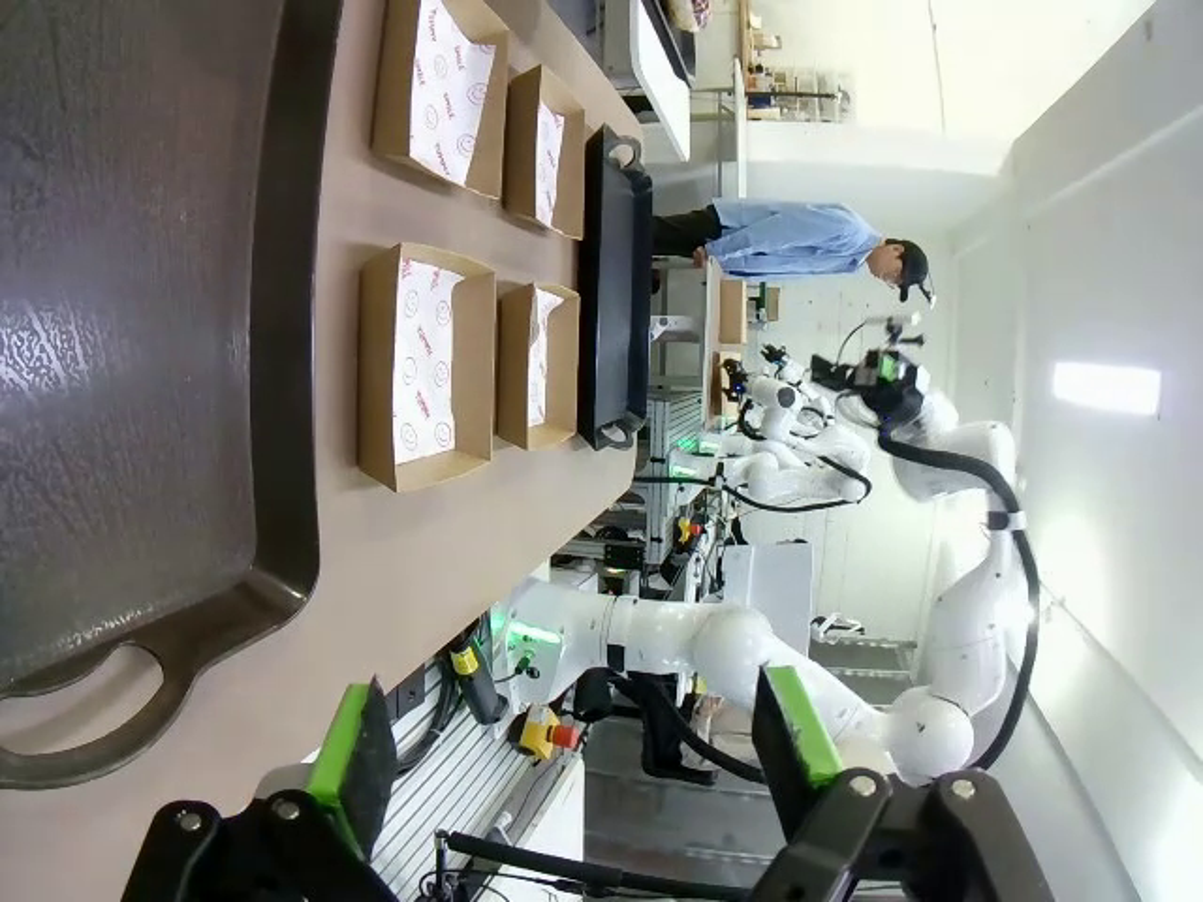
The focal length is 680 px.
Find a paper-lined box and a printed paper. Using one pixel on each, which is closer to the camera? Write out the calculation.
Paper-lined box: at (546, 121), depth ~ 57.5 cm
Printed paper: at (423, 423), depth ~ 45.7 cm
Compare the depths: 45.7 < 57.5
Closer: printed paper
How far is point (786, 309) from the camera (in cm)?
436.4
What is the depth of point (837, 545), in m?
4.25
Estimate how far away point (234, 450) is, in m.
0.29
